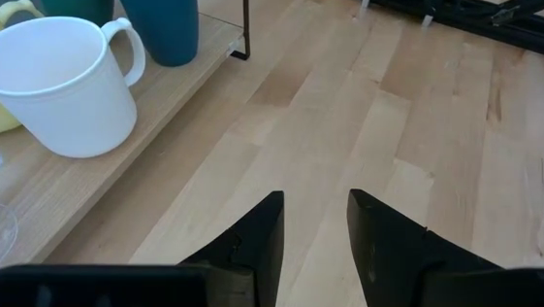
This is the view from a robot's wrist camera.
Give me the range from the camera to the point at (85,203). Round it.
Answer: 27 cm.
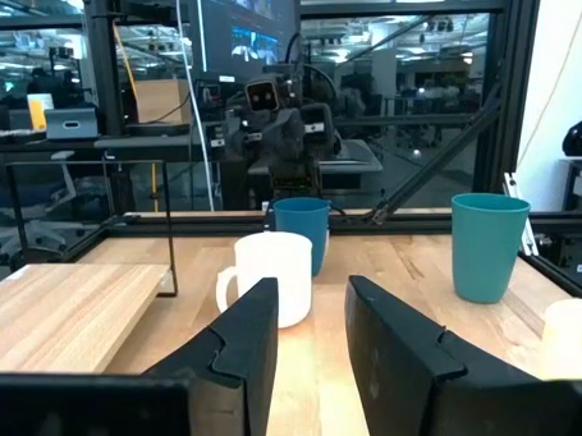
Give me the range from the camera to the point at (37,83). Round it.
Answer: 294 cm.
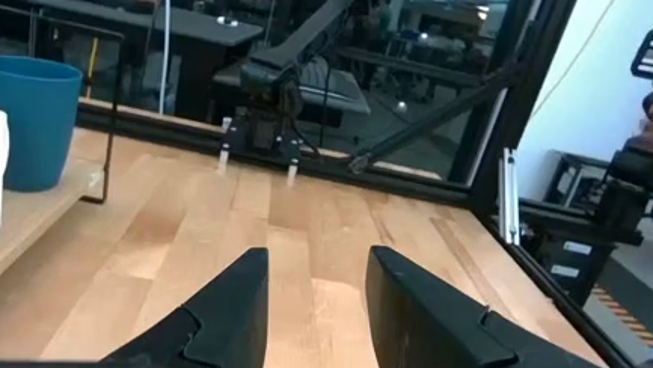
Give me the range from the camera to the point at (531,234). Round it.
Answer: 87 cm.
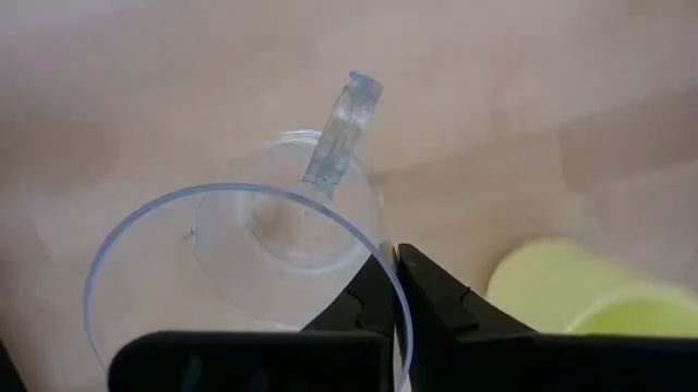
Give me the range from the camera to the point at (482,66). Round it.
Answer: 23 cm.
